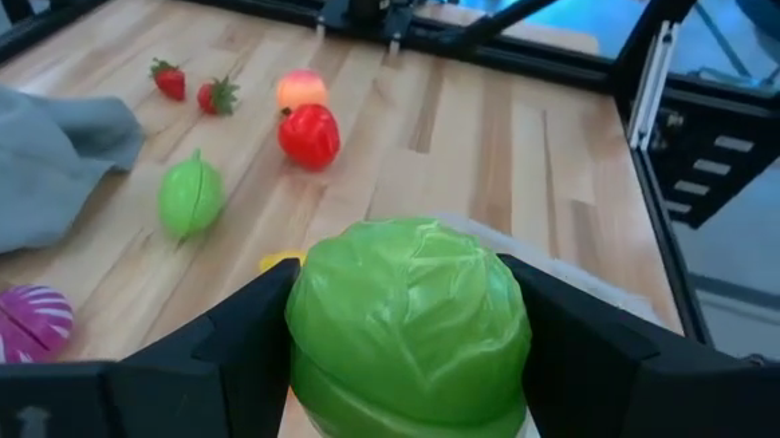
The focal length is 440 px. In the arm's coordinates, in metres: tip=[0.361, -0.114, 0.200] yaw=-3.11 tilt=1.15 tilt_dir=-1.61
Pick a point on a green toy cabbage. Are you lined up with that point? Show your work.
Green toy cabbage: at (408, 316)
Where the gripper would land if lowered vertically: below the image
Error right in the image ≈ -0.005 m
Error up in the image ≈ -0.028 m (measured in the arm's xy plane; from this camera angle, the point appears above the landing spot)
Image right, in the arm's axes = (cos(yaw), sin(yaw)) = (cos(-3.11), sin(-3.11)) = (-1.000, -0.032)
Image up, in the arm's axes = (-sin(yaw), cos(yaw)) = (0.032, -1.000)
Move = error right × image right + error up × image up = -0.005 × (-1.000, -0.032) + (-0.028) × (0.032, -1.000) = (0.004, 0.028) m
Goal = tip + move = (0.361, -0.114) + (0.004, 0.028) = (0.365, -0.086) m
Length of the move = √(0.004² + 0.028²) = 0.028 m
Lined up (within 0.02 m)? 0.028 ≥ 0.02, so no
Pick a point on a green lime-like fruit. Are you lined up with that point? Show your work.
Green lime-like fruit: at (190, 196)
Where the gripper would land if lowered vertically: below the image
Error right in the image ≈ -0.114 m
Error up in the image ≈ 0.177 m
Image right, in the arm's axes = (cos(yaw), sin(yaw)) = (cos(-3.11), sin(-3.11)) = (-1.000, -0.032)
Image up, in the arm's axes = (-sin(yaw), cos(yaw)) = (0.032, -1.000)
Move = error right × image right + error up × image up = -0.114 × (-1.000, -0.032) + 0.177 × (0.032, -1.000) = (0.120, -0.173) m
Goal = tip + move = (0.361, -0.114) + (0.120, -0.173) = (0.481, -0.287) m
Length of the move = √(0.120² + (-0.173)²) = 0.211 m
Lined up (within 0.02 m)? 0.211 ≥ 0.02, so no
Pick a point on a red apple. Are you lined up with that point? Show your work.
Red apple: at (311, 135)
Where the gripper would land if lowered vertically: below the image
Error right in the image ≈ -0.029 m
Error up in the image ≈ 0.261 m
Image right, in the arm's axes = (cos(yaw), sin(yaw)) = (cos(-3.11), sin(-3.11)) = (-1.000, -0.032)
Image up, in the arm's axes = (-sin(yaw), cos(yaw)) = (0.032, -1.000)
Move = error right × image right + error up × image up = -0.029 × (-1.000, -0.032) + 0.261 × (0.032, -1.000) = (0.037, -0.260) m
Goal = tip + move = (0.361, -0.114) + (0.037, -0.260) = (0.398, -0.374) m
Length of the move = √(0.037² + (-0.260)²) = 0.263 m
Lined up (within 0.02 m)? 0.263 ≥ 0.02, so no
